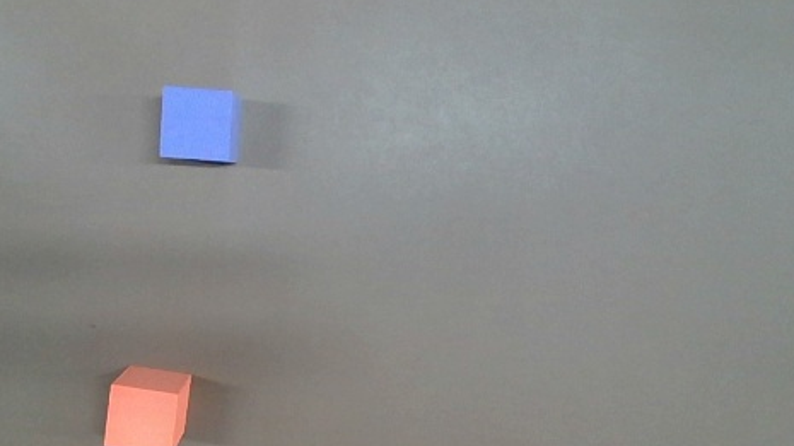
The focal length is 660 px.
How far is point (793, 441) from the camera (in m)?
0.651
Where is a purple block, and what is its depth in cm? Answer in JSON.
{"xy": [197, 122], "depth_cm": 56.2}
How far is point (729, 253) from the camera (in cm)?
62.8
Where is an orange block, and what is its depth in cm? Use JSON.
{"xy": [147, 412], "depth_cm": 59.3}
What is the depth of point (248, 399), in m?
0.654
